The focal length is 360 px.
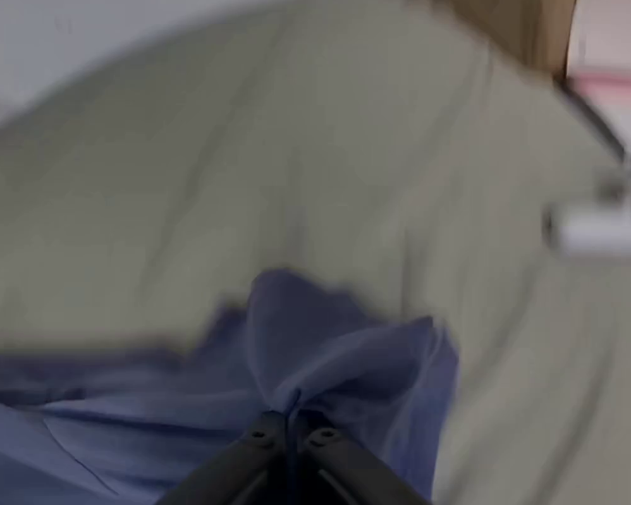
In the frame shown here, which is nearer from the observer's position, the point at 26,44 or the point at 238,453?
the point at 238,453

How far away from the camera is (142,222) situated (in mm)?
338

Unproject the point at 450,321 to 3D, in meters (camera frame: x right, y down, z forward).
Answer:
(0.090, 0.045, 0.225)

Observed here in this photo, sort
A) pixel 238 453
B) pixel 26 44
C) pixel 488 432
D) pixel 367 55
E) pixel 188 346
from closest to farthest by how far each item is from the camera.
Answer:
pixel 238 453 → pixel 488 432 → pixel 188 346 → pixel 367 55 → pixel 26 44

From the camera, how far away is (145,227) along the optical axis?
0.33 meters

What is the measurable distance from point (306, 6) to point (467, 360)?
73.3 cm

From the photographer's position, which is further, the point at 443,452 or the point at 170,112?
the point at 170,112

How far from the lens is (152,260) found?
0.30 meters

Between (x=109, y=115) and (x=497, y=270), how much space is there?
24.48 inches

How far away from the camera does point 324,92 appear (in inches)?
15.98

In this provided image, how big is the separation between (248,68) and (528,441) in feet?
1.82

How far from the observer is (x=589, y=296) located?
0.21 metres

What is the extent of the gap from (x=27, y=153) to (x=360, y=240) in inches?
28.80

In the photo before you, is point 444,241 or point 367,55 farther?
point 367,55

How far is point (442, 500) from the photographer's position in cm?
16.5

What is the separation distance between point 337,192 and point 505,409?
213 millimetres

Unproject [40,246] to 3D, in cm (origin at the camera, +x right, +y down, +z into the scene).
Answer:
(-34.4, -1.1, 36.2)

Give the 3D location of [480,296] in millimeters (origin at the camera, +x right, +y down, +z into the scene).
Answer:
(114, 29, 231)

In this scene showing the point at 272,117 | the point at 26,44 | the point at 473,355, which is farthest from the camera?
the point at 26,44

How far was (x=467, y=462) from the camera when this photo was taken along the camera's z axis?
174 millimetres

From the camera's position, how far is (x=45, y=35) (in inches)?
28.64

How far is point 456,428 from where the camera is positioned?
0.613 feet

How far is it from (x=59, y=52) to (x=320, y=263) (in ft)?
3.64
